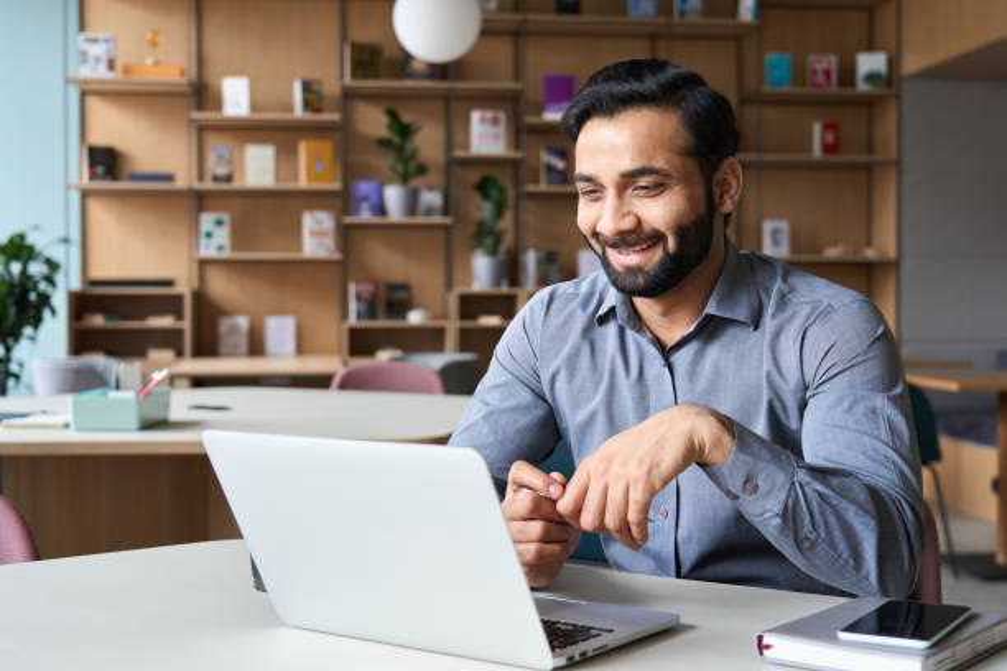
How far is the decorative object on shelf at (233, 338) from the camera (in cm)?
639.1
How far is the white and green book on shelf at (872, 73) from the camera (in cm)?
651.2
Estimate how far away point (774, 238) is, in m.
6.648
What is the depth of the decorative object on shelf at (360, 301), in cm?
632.0
